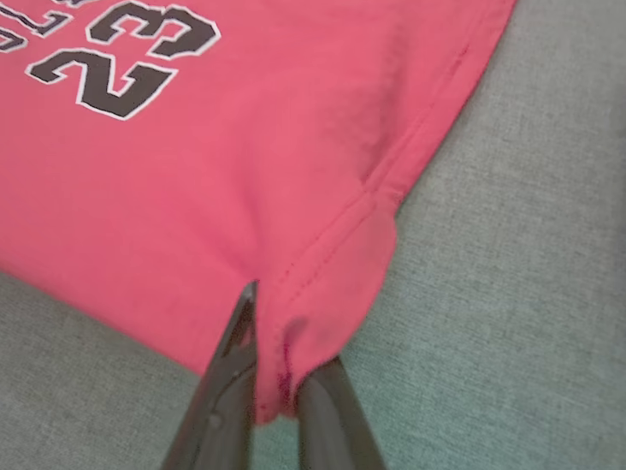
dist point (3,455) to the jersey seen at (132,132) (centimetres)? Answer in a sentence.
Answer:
The vector from point (3,455) to the jersey seen at (132,132) has a length of 14.4 centimetres.
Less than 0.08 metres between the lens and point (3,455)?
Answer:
No
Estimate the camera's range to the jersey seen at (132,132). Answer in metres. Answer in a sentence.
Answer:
The distance between the lens and the jersey seen at (132,132) is 0.190 metres.
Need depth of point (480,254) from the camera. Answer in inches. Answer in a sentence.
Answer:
The z-distance from the camera to point (480,254) is 6.8 inches.
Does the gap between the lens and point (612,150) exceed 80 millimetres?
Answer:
Yes
